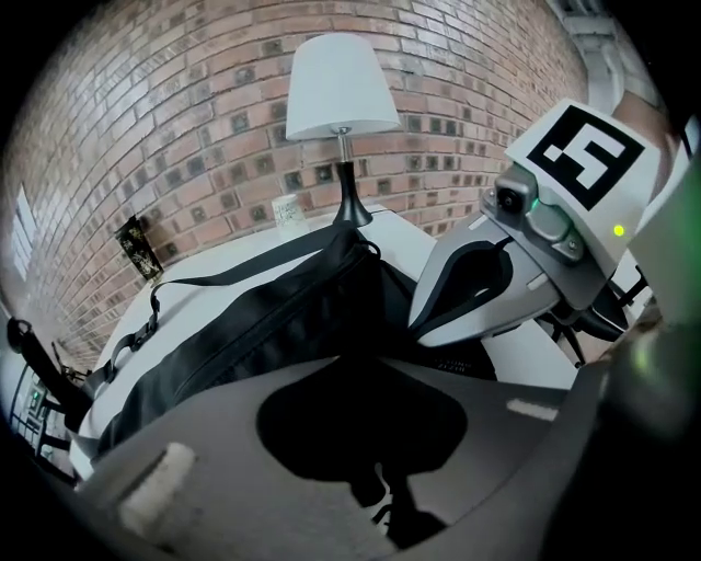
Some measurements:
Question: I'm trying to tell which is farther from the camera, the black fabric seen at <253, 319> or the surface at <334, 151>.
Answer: the surface at <334, 151>

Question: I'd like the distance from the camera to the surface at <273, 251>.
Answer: 28.1 cm

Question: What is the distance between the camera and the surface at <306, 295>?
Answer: 10.7 cm

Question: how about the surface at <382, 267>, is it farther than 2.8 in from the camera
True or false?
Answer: true

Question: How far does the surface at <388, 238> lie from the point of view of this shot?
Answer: 30.2 cm

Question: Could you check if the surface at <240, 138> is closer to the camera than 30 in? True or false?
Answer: true

